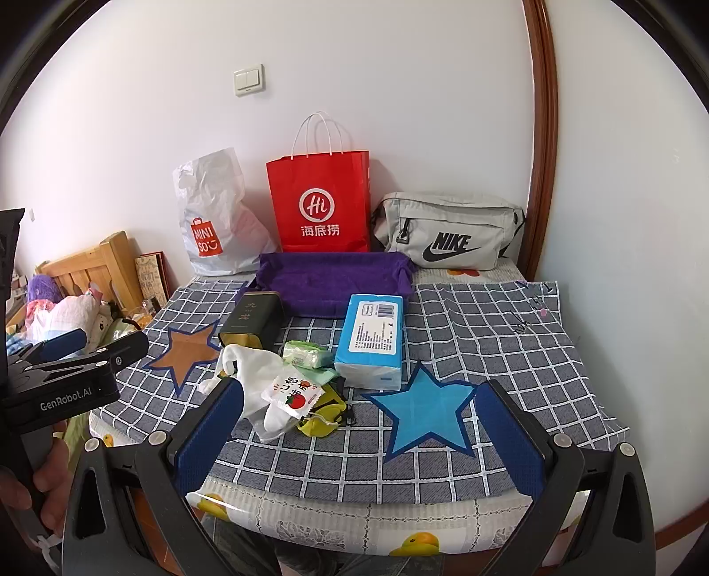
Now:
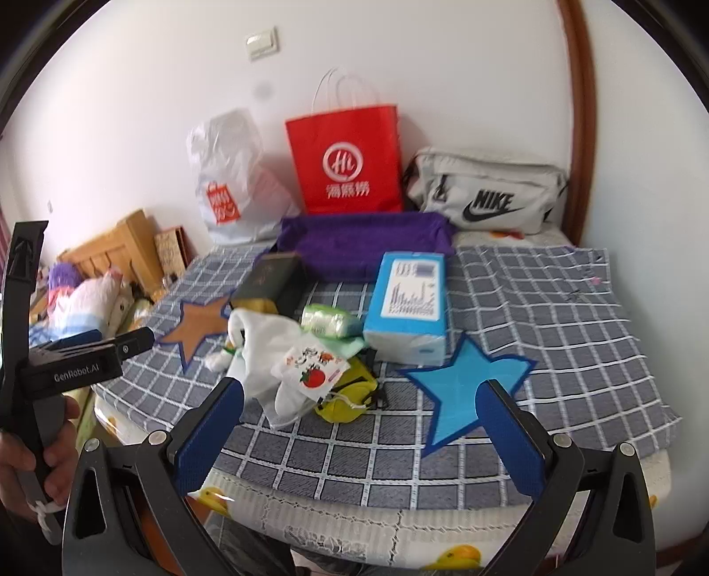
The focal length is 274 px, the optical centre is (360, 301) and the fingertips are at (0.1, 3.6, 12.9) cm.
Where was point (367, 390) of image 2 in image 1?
[338, 410]
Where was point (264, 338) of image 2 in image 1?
[253, 368]
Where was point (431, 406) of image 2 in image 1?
[390, 423]
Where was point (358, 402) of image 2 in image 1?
[331, 420]
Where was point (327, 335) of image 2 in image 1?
[304, 366]
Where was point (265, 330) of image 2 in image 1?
[254, 362]
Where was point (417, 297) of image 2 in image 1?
[379, 334]
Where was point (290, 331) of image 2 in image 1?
[273, 362]
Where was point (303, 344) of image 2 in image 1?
[286, 374]
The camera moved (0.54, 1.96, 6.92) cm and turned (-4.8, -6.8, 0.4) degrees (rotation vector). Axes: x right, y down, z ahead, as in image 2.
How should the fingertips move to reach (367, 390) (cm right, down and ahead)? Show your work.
Match in image 1: (338, 410)
Lens distortion: small
With the camera's turn undone = (338, 410) rotated by (4.8, 6.8, -0.4) degrees = (371, 384)
Disparity in y = 384 - 390 = -6 px, too small to triangulate
Depth by eye ≈ 27.2 cm
Right of the camera ≈ 0.7 cm
Down from the camera ≈ 9.2 cm
From the fingertips = (right, down, depth) - fingertips = (0.7, 9.2, 27.2) - (0.1, 3.6, 12.9) = (0.6, 5.6, 14.3) cm
Between the fingers? no
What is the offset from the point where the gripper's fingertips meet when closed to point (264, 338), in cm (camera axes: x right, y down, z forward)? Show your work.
Match in image 1: (253, 368)
Lens distortion: too large to triangulate
Depth by eye ≈ 27.8 cm
Right of the camera ≈ -10.3 cm
Down from the camera ≈ 3.9 cm
From the fingertips = (right, down, depth) - fingertips = (-10.3, 3.9, 27.8) - (0.1, 3.6, 12.9) = (-10.4, 0.3, 14.9) cm
Between the fingers? no
